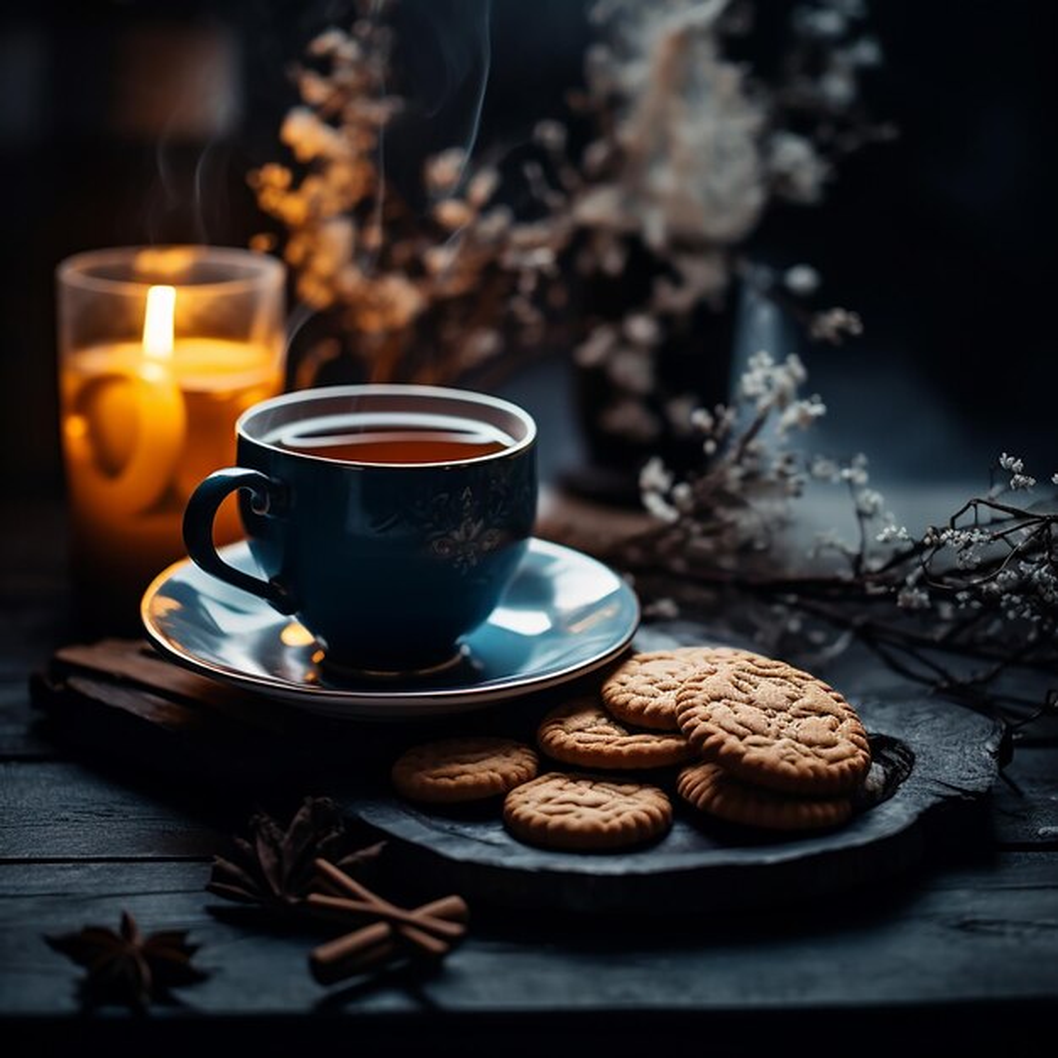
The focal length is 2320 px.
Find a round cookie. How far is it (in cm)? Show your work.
Pixel: (773, 727)
Opposite edges: (680, 688), (869, 768)
Apparent span = √((869 - 680)² + (768 - 688)²) = 205 px
Real span ≈ 5.7 cm
Distance = focal length × real span / apparent span = 2320 × 5.7 / 205 = 64.5 cm
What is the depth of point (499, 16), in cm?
98.4
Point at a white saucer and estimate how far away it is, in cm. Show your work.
Pixel: (492, 668)
Opposite edges: (154, 644), (634, 631)
Apparent span = √((634 - 154)² + (644 - 631)²) = 480 px
Real span ≈ 14.6 cm
Distance = focal length × real span / apparent span = 2320 × 14.6 / 480 = 70.6 cm
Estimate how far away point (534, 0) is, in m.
0.994
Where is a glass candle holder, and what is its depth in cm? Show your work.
Pixel: (156, 399)
Opposite edges: (98, 626), (196, 247)
Apparent span = √((196 - 98)² + (626 - 247)²) = 391 px
Real span ≈ 13.4 cm
Distance = focal length × real span / apparent span = 2320 × 13.4 / 391 = 79.5 cm
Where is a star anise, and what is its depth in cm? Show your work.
Pixel: (286, 857)
Opposite edges: (208, 889), (347, 830)
Apparent span = √((347 - 208)² + (889 - 830)²) = 151 px
Real span ≈ 4.1 cm
Distance = focal length × real span / apparent span = 2320 × 4.1 / 151 = 63.0 cm
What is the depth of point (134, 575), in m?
0.802
